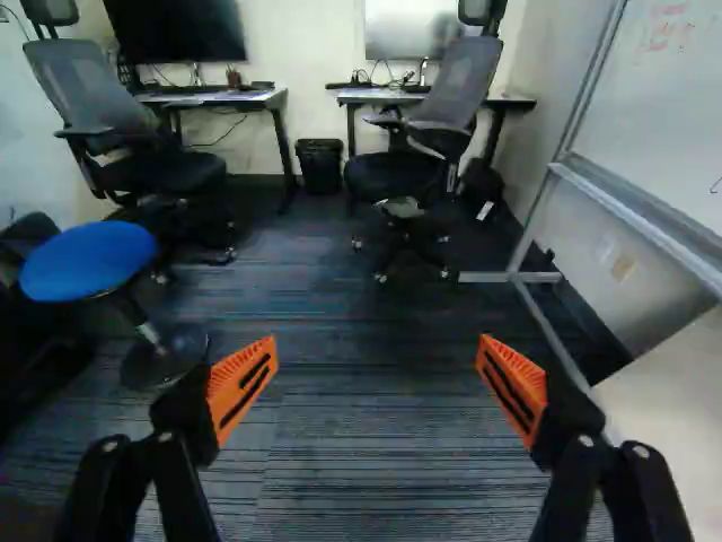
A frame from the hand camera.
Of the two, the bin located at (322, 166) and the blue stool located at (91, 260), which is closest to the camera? the blue stool
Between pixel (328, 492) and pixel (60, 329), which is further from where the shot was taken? Pixel (60, 329), it's more distant.
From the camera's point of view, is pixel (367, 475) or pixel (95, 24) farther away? Pixel (95, 24) is more distant.
